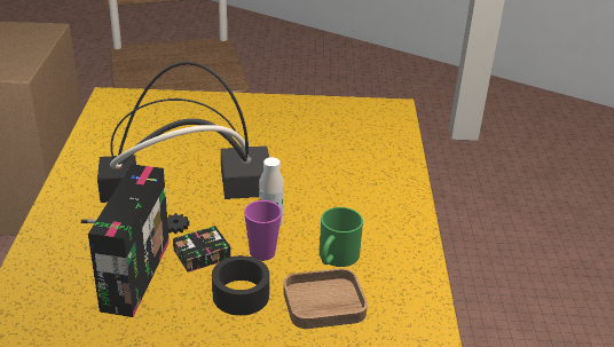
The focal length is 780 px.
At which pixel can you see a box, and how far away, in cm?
[202, 249], 139.3 cm

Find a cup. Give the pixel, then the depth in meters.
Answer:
[262, 231], 1.372 meters

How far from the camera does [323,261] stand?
1.373 m

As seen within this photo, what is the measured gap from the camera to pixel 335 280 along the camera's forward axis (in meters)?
1.382

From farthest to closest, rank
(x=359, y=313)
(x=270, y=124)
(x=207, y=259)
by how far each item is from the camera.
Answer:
(x=270, y=124) > (x=207, y=259) > (x=359, y=313)

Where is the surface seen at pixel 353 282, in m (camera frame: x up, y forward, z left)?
(-0.191, 1.372, -0.081)

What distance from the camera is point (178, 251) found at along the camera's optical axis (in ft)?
4.607

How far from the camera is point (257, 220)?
1428 millimetres

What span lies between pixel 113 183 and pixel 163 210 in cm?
19.1

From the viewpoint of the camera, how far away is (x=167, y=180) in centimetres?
161.9

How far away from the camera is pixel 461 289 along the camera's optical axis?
2.429 meters

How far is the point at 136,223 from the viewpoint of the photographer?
1243mm

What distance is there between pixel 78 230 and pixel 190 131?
0.294 metres

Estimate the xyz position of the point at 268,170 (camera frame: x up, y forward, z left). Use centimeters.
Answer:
(0.6, 143.0, 7.1)

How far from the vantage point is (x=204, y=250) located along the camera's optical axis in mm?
1391

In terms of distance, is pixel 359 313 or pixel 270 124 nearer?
pixel 359 313

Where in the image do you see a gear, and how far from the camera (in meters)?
(178, 223), 1.482 meters

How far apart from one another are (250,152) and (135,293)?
44.7cm

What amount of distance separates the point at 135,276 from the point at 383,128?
77.3cm
